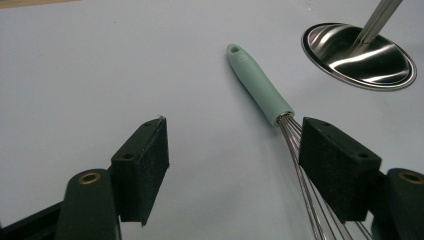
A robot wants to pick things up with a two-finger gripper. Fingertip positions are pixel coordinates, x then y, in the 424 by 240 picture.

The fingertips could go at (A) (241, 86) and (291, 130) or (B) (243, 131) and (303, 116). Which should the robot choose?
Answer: B

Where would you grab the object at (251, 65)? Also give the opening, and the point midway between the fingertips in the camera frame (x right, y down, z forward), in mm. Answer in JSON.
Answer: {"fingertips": [[237, 109], [286, 96]], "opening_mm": 56, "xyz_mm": [51, -16, 212]}

